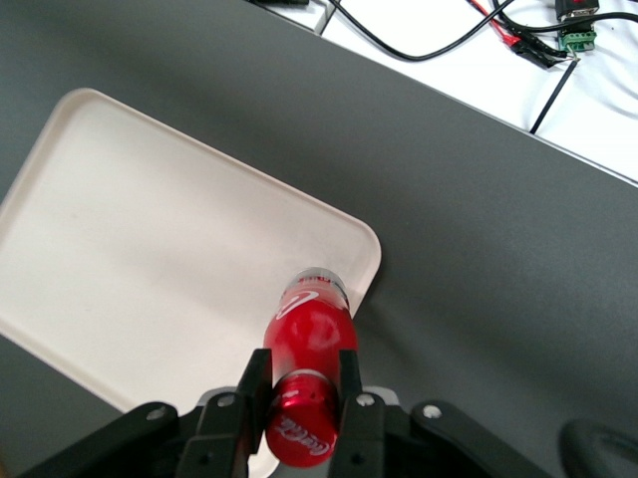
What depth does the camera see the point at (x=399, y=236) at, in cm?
Depth: 36.4 centimeters.
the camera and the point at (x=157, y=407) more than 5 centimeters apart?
Yes
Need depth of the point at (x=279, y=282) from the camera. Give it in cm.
Estimated at 37.1 centimeters.
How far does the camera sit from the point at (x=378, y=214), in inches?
Depth: 14.5 inches.
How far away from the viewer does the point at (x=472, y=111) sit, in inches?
Depth: 14.5 inches.
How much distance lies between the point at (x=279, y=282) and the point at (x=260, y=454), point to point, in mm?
About 162 millimeters apart.
